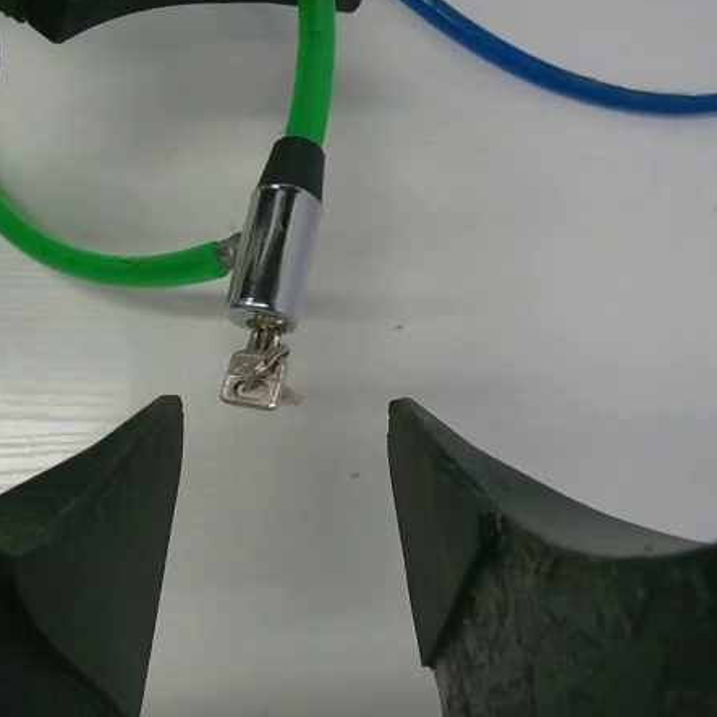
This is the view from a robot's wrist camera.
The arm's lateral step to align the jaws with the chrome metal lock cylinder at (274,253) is 0.003 m to the left.
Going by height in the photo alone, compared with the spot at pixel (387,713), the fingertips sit higher.
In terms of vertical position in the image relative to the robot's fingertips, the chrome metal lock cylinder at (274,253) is further up.
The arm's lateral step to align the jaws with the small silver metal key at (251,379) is 0.009 m to the left.
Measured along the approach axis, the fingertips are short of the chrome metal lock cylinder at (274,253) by 0.048 m.
